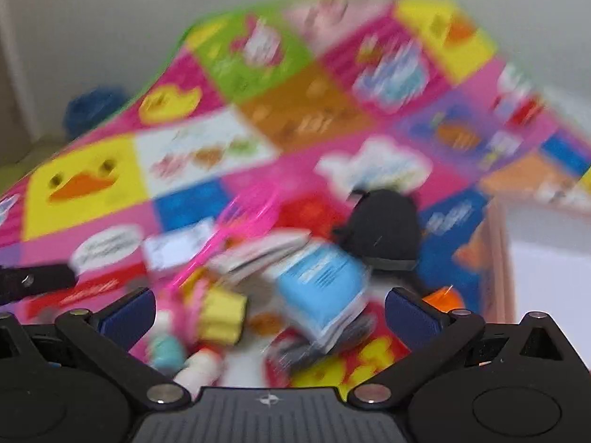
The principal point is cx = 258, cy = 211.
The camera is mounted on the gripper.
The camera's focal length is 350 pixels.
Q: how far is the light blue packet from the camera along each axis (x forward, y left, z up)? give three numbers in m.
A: (0.255, -0.040, -0.065)
